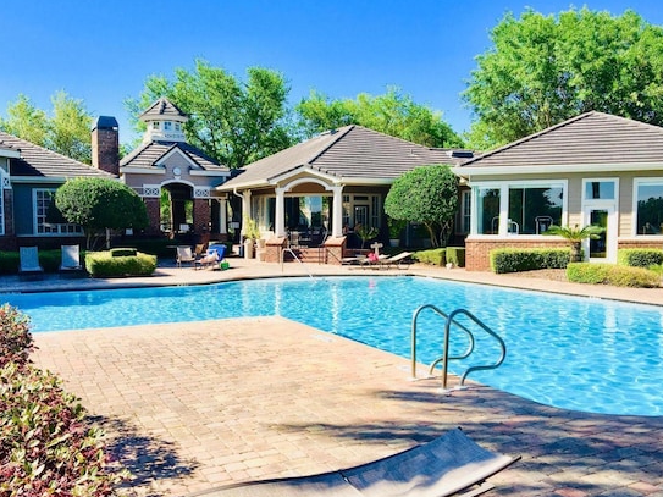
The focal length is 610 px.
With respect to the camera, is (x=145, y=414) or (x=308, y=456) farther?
(x=145, y=414)

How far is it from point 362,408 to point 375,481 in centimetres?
265

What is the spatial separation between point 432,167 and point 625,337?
14.4 m

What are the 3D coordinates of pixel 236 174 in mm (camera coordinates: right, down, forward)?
(-5462, -4258, 34990)

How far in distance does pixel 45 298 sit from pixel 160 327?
7.67 metres

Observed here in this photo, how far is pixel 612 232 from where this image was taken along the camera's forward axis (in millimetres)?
22457

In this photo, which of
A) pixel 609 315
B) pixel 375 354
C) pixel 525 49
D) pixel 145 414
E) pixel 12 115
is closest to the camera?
pixel 145 414

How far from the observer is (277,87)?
48.6 meters

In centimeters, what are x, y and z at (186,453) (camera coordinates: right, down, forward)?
(-127, 179, 527)

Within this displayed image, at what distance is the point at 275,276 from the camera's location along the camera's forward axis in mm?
21440

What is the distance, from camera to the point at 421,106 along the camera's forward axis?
57.5 meters

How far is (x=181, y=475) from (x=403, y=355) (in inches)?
266

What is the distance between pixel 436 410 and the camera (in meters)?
6.53

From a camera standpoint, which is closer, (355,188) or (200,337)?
(200,337)

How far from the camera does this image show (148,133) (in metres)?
36.2

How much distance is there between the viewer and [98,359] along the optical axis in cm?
884

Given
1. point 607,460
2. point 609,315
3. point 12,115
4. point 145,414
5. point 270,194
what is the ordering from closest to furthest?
point 607,460 → point 145,414 → point 609,315 → point 270,194 → point 12,115

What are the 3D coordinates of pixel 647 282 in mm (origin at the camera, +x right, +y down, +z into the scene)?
(9248, 1006, 18073)

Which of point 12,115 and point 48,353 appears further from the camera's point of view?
point 12,115

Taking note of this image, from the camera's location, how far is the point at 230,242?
109ft

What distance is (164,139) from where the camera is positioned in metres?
35.2

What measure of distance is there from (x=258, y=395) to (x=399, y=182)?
1993 centimetres

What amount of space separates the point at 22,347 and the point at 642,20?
44.7 m
